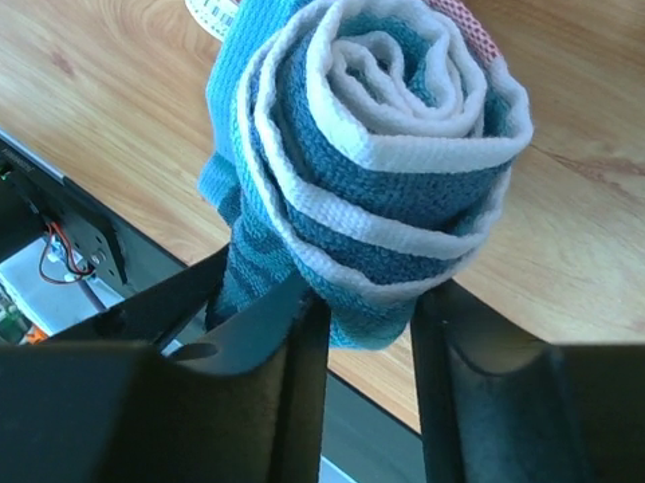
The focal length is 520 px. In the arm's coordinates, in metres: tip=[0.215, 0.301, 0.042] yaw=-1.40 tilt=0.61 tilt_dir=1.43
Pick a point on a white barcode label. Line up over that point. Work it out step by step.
White barcode label: pixel (211, 3)
Going straight down, the gripper lands at: (422, 197)
Error right in the picture: about -0.070 m
Error up in the picture: about 0.053 m
Picture right, in the arm's axes = (cos(yaw), sin(yaw)) = (cos(-1.40), sin(-1.40)) = (0.170, -0.985)
Picture up, in the arm's axes = (-sin(yaw), cos(yaw)) = (0.985, 0.170)
Move = error right * picture right + error up * picture up = -0.070 * (0.170, -0.985) + 0.053 * (0.985, 0.170) = (0.040, 0.078) m
Goal = tip + move = (0.215, 0.301) + (0.040, 0.078) = (0.255, 0.379) m
Distance to move = sqrt(0.040^2 + 0.078^2) = 0.088 m
Lined up before the move (within 0.02 m)? 0.088 >= 0.02, so no
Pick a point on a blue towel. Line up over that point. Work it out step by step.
Blue towel: pixel (369, 109)
Going straight down, the gripper lands at: (422, 197)
Error right in the picture: about 0.015 m (measured parallel to the ground, though from here the point appears left of the landing spot)
Error up in the picture: about 0.064 m
Picture right, in the arm's axes = (cos(yaw), sin(yaw)) = (cos(-1.40), sin(-1.40)) = (0.170, -0.985)
Picture up, in the arm's axes = (-sin(yaw), cos(yaw)) = (0.985, 0.170)
Move = error right * picture right + error up * picture up = 0.015 * (0.170, -0.985) + 0.064 * (0.985, 0.170) = (0.066, -0.004) m
Goal = tip + move = (0.215, 0.301) + (0.066, -0.004) = (0.281, 0.297) m
Distance to move = sqrt(0.066^2 + (-0.004)^2) = 0.066 m
Lined up before the move (within 0.02 m)? 0.066 >= 0.02, so no
